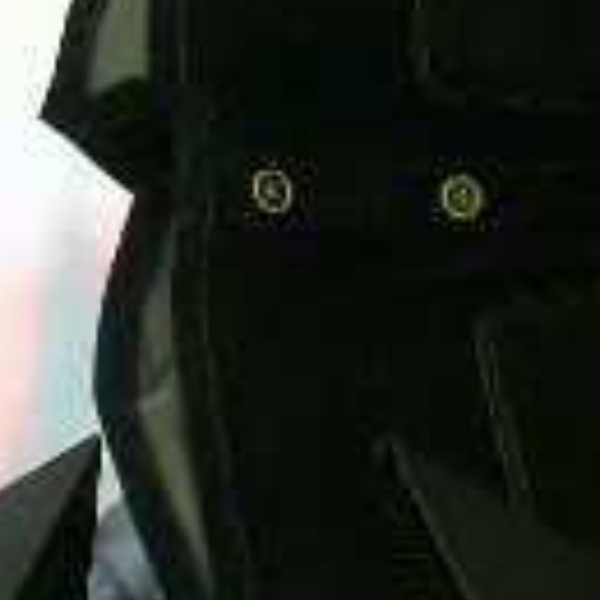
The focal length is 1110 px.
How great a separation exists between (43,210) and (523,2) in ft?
0.752

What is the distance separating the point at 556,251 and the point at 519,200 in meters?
0.027

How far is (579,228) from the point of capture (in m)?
0.486

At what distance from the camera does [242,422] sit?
0.438 metres

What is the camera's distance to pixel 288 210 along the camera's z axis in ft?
1.512

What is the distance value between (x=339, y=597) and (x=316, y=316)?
112mm

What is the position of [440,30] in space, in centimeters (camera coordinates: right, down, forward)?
(6.1, -11.7, 48.6)

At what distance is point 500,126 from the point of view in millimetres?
497

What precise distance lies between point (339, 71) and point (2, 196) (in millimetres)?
156

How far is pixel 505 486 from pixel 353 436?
0.065m

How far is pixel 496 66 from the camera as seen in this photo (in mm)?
494

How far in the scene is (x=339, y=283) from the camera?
46.5 centimetres

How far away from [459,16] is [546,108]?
0.057m

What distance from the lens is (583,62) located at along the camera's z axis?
501 mm

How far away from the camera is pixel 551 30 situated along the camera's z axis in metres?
0.496

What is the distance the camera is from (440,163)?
0.485 meters

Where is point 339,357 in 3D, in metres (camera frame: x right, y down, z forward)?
(0.016, 0.024, 0.457)

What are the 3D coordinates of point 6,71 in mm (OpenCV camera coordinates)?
(-133, -104, 494)
